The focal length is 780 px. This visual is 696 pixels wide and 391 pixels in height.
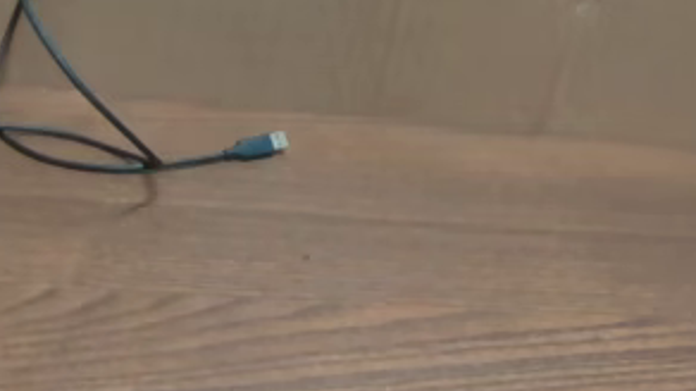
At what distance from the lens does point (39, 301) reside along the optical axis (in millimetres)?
369

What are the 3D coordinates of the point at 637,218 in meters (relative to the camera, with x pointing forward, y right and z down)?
(0.561, 0.206, 0.016)

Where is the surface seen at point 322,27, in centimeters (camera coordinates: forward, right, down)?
(59.5, -2.0, -12.8)

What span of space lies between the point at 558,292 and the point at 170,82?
1.078 feet

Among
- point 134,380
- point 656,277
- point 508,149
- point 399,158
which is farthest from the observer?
point 508,149

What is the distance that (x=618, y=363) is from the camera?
0.408 m

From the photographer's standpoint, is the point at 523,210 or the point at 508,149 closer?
the point at 523,210

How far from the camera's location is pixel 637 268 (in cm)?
49.7

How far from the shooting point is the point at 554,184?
0.587 meters

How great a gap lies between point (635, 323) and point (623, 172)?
0.210 metres

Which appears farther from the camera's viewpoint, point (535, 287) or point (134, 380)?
point (535, 287)

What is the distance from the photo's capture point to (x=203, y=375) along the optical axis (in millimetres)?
346

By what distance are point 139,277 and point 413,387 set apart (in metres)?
0.152

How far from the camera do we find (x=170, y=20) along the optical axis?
1.886ft

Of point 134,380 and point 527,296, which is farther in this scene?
point 527,296

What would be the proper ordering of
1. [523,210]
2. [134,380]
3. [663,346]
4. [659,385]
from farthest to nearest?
1. [523,210]
2. [663,346]
3. [659,385]
4. [134,380]

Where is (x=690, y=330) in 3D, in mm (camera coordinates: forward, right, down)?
(447, 194, 77)

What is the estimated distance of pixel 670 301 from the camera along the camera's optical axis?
1.539ft

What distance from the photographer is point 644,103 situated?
67.0 cm

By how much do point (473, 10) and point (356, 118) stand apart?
12.3 cm

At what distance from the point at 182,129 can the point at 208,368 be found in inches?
9.93

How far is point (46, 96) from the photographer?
57.3 centimetres

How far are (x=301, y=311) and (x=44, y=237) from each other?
0.149m
